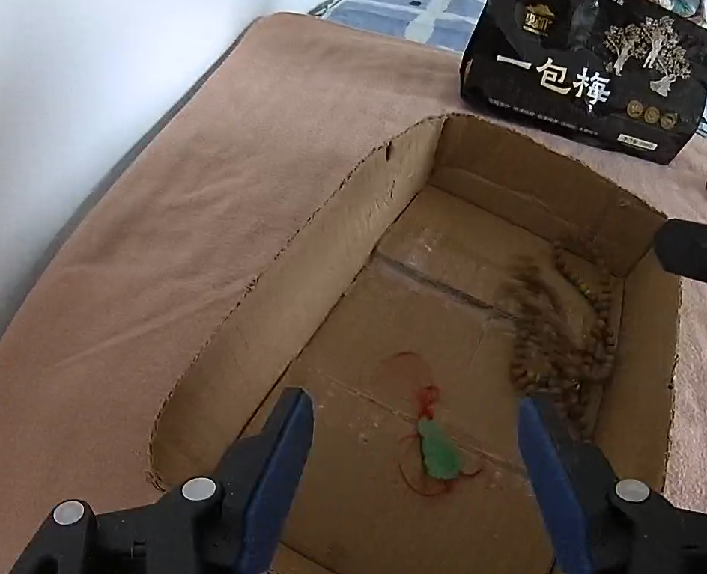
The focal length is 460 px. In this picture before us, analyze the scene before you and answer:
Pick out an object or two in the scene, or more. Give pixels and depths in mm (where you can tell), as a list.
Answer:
- red cord [428,396]
- brown bead necklace [568,334]
- open cardboard box [335,200]: 212 mm
- black snack bag [590,65]: 328 mm

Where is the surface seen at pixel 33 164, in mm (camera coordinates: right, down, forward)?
(-206, -75, 233)

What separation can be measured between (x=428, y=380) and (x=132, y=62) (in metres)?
0.305

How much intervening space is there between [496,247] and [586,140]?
198mm

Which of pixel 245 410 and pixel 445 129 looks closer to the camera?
pixel 245 410

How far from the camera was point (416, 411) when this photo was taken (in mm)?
210

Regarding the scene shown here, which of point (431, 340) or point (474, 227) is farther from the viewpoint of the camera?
point (474, 227)

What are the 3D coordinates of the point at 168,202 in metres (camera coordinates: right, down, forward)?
(-0.124, -0.055, 0.286)

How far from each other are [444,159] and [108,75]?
0.248 meters

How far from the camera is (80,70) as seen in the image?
9.59 inches

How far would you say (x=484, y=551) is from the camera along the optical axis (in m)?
0.170

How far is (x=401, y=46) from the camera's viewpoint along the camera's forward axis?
44.4 cm

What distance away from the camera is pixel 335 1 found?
592mm

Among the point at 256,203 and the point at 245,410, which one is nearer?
the point at 245,410

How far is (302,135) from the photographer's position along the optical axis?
33.9 cm

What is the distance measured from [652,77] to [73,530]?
0.471 metres

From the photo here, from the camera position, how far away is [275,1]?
46.3 cm

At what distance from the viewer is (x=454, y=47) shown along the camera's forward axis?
0.499m
